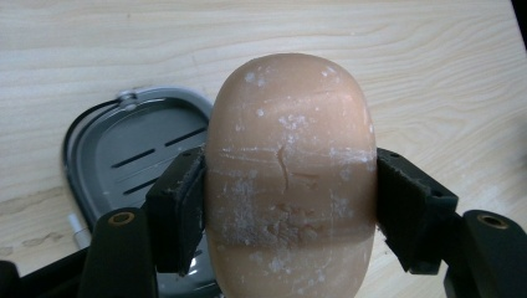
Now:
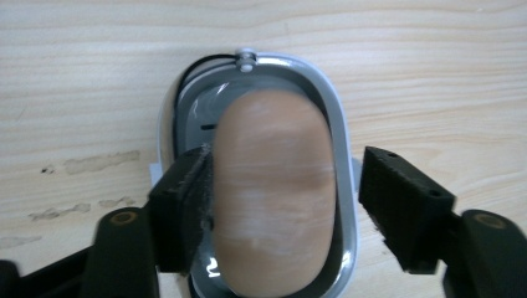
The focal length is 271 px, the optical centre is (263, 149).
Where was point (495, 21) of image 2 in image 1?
[365, 41]
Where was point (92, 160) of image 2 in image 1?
[10, 203]
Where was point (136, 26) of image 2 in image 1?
[45, 70]
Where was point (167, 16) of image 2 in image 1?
[77, 58]
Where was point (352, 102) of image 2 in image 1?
hidden
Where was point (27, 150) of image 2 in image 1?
out of view
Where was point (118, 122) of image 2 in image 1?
[36, 161]
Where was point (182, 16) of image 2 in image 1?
[92, 57]
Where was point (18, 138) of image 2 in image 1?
out of view
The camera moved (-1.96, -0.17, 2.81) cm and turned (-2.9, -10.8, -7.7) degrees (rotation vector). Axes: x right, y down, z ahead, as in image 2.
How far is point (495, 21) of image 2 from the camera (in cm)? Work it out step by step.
Same point in image 1: (365, 41)
Lens distortion: small
Without the rotation = (365, 41) rotated by (2.9, 10.8, 7.7) degrees = (449, 33)
Shift in x = 449 - 495 = -46 px
Pixels from centre = 449 - 263 = 186 px
Depth = (focal length * move right - pixels from centre * move ahead) / shift = (271 * (-1.96) - 186 * 2.81) / (-46) = (-531.16 - 522.66) / (-46) = -1053.82 / (-46) = 22.9 cm
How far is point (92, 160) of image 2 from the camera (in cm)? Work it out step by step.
Same point in image 1: (10, 203)
Lens distortion: small
Without the rotation = (10, 203) rotated by (2.9, 10.8, 7.7) degrees = (90, 156)
Shift in y = 156 - 160 = -4 px, too small to triangulate
Depth: about 15.1 cm
